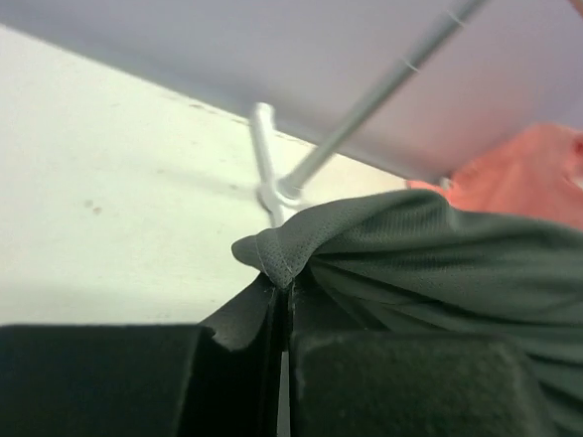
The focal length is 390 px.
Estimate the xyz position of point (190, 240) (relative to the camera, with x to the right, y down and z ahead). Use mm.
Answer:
(-113, 25, 439)

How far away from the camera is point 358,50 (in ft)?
2.015

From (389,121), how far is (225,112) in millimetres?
325

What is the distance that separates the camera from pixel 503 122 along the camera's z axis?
2.653ft

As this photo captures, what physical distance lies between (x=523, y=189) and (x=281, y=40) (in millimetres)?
550

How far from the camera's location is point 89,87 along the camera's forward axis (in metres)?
0.490

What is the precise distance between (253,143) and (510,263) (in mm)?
506

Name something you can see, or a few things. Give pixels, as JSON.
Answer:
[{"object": "t-shirt", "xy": [419, 248]}]

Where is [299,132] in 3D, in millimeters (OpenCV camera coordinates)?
(15, -158, 714)

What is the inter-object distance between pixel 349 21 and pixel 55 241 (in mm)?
487

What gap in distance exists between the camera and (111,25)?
1.703 feet

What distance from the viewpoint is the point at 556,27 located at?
0.635m

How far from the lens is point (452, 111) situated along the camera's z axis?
75.8 cm

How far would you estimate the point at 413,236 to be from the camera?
143 millimetres

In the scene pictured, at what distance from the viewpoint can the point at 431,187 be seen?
845 mm

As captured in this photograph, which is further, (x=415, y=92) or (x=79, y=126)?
(x=415, y=92)

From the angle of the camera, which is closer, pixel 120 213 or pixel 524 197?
pixel 120 213

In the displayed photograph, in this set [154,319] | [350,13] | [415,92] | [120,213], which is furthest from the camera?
[415,92]
